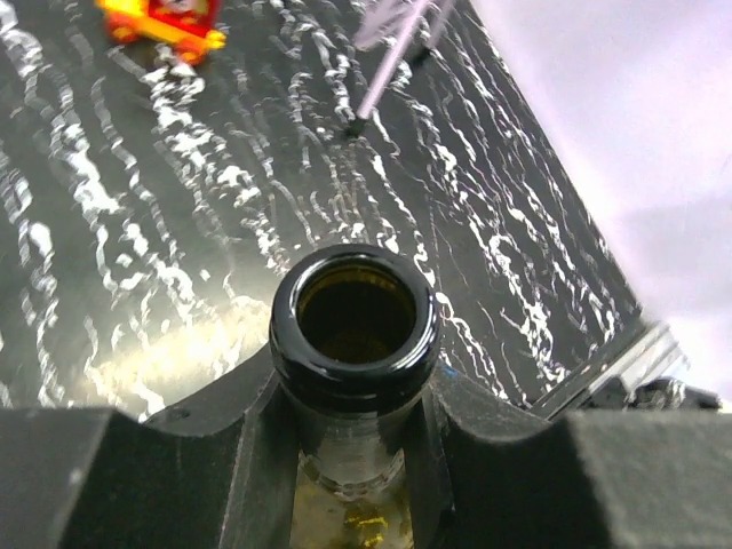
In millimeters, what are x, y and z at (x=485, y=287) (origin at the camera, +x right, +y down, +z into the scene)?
(168, 12, 590)

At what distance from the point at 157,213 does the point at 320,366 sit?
398mm

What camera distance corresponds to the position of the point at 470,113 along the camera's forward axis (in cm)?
70.0

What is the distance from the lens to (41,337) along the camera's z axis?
0.34m

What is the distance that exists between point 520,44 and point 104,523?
92.8cm

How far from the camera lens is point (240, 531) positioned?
0.07 metres

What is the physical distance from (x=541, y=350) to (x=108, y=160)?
556mm

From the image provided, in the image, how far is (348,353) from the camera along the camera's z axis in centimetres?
11.1

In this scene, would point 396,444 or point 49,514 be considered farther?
point 396,444

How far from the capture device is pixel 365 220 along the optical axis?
53.2cm

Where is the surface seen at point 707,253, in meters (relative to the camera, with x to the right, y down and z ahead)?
(0.524, -0.037, 0.663)

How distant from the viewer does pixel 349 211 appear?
0.53 metres

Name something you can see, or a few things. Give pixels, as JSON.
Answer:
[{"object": "bottle", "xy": [356, 315]}]

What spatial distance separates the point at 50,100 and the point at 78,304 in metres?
0.20

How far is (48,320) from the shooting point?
34.9cm

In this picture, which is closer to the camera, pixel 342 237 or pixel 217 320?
pixel 217 320

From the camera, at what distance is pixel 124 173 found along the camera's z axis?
416 millimetres

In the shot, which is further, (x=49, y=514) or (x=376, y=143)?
(x=376, y=143)
